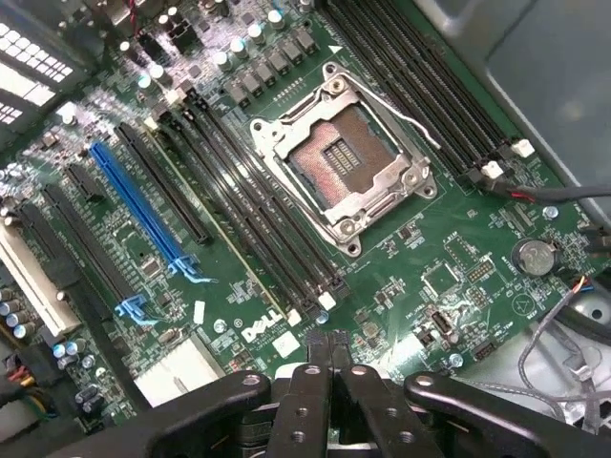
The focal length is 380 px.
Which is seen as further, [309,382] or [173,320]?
[173,320]

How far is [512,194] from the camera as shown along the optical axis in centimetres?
19.5

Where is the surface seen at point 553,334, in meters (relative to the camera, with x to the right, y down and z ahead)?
(0.153, 0.062, 0.229)

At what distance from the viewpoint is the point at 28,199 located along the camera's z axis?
0.797 feet

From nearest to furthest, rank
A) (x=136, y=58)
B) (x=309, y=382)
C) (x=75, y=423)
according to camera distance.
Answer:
1. (x=309, y=382)
2. (x=75, y=423)
3. (x=136, y=58)

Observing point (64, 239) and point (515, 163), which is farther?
point (64, 239)

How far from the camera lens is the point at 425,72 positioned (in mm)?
219

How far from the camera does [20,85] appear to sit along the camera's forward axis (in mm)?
215

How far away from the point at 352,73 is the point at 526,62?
92 mm

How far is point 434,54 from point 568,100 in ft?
0.253

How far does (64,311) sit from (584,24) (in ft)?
0.981

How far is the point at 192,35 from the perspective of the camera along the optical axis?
0.232 meters

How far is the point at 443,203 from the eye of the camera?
220mm

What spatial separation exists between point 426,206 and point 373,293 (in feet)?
0.196

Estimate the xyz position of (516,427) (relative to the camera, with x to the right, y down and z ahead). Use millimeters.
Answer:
(46, 42, 81)

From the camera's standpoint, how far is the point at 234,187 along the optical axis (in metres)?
0.230

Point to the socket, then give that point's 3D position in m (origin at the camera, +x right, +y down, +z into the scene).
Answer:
(339, 162), at (0.021, -0.042, 0.225)

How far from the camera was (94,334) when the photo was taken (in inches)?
8.70
